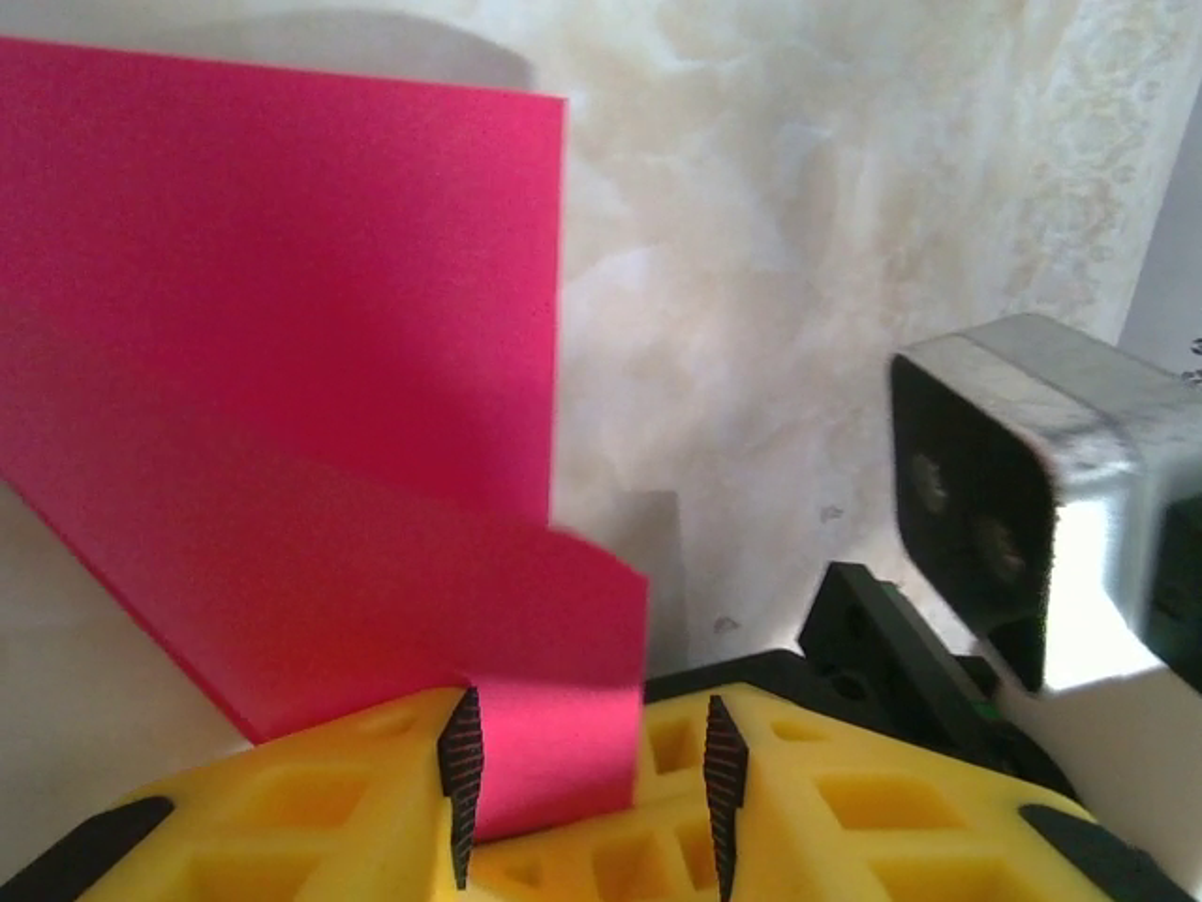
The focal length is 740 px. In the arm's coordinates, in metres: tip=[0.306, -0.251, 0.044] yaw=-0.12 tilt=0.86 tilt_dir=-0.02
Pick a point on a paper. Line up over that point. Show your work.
Paper: at (277, 311)
Spot straight below the gripper: (522, 682)
Offset right in the picture ≈ -0.020 m
Offset up in the picture ≈ 0.052 m
Picture right, in the arm's axes = (cos(yaw), sin(yaw)) = (cos(-0.12), sin(-0.12)) = (0.993, -0.120)
Picture up, in the arm's axes = (-sin(yaw), cos(yaw)) = (0.120, 0.993)
Move = offset right × picture right + offset up × picture up = -0.020 × (0.993, -0.120) + 0.052 × (0.120, 0.993) = (-0.014, 0.054) m
Goal = tip + move = (0.306, -0.251) + (-0.014, 0.054) = (0.292, -0.197) m
Length of the move = √((-0.014)² + 0.054²) = 0.056 m
Lined up already (within 0.02 m)? 0.056 ≥ 0.02, so no
